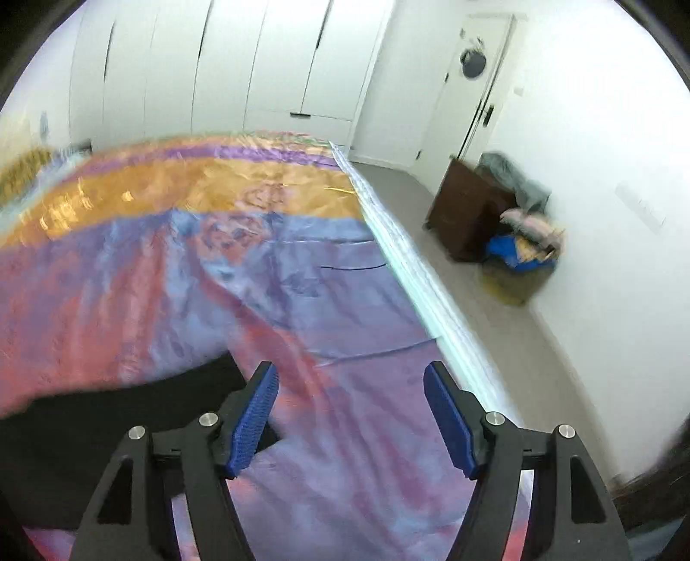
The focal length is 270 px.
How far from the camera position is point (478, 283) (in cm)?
143.8

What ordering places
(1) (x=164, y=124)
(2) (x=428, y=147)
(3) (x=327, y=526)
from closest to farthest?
(3) (x=327, y=526) → (1) (x=164, y=124) → (2) (x=428, y=147)

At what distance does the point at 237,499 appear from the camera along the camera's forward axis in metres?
0.19

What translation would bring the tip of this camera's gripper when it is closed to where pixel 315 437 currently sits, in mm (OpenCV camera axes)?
(-36, 113, 125)

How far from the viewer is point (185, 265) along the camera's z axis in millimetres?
371

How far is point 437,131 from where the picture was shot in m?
2.07

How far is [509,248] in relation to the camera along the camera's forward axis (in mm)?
1232

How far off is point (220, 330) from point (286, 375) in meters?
0.10

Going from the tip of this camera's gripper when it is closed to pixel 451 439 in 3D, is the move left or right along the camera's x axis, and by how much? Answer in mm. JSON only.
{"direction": "right", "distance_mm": 34}

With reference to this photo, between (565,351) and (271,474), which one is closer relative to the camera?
(271,474)

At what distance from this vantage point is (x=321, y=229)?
0.52 meters

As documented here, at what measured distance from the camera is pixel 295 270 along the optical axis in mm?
422

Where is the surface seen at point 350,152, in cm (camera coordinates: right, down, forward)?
(2.3, -127.8, 213.3)

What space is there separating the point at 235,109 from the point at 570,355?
268.3cm

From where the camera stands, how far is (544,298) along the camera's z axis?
1352 millimetres

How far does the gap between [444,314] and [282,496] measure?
365 millimetres

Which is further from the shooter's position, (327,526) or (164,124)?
(164,124)

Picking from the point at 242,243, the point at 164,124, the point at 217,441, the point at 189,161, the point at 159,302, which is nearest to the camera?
the point at 217,441

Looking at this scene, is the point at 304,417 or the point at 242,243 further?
the point at 242,243

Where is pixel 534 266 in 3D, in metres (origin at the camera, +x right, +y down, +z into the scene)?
(0.973, -0.156, 1.149)

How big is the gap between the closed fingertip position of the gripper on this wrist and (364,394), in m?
0.19

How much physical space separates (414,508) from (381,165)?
2583mm

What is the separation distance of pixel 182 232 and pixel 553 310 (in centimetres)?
182.0

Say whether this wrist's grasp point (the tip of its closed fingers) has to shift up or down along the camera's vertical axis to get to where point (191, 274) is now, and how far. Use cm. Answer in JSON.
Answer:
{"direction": "up", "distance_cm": 7.1}

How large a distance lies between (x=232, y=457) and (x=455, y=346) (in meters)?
0.38

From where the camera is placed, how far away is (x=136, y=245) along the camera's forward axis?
1.231ft

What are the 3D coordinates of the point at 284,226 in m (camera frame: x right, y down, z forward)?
(-0.125, -0.138, 0.502)
